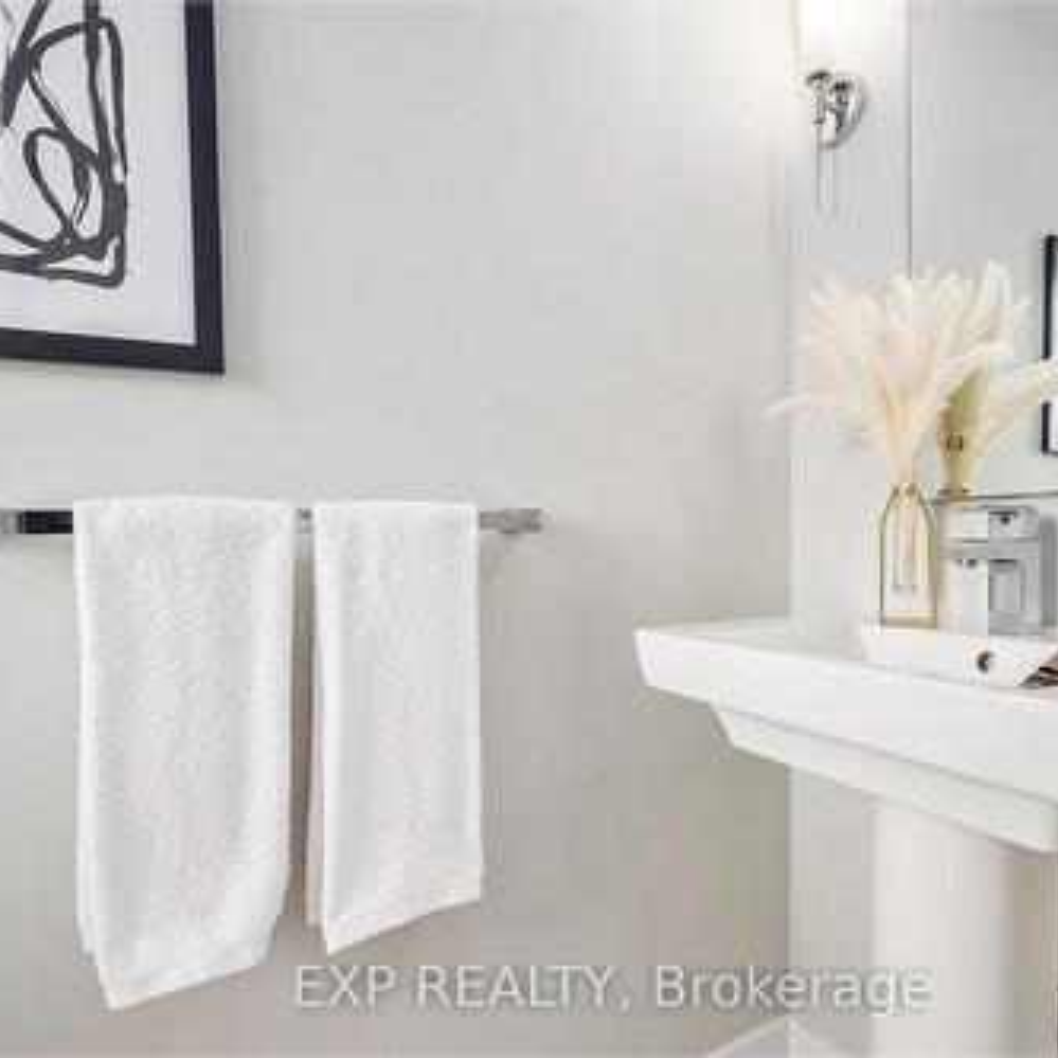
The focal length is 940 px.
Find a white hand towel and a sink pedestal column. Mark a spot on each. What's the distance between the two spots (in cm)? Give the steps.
White hand towel: pixel (182, 735), depth: about 88.1 cm
Sink pedestal column: pixel (967, 935), depth: about 89.5 cm
Difference across the image: about 76.6 cm
Depth difference = 89.5 - 88.1 = 1.4 cm
Total distance = sqrt(difference across the image^2 + depth difference^2) = sqrt(76.6^2 + 1.4^2) = 76.6 cm
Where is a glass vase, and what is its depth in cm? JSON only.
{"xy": [907, 560], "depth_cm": 110.0}
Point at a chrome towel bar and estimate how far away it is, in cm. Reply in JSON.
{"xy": [58, 519], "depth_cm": 83.7}
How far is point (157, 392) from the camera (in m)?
0.95
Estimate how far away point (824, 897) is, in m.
1.34
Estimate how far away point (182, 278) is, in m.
0.95
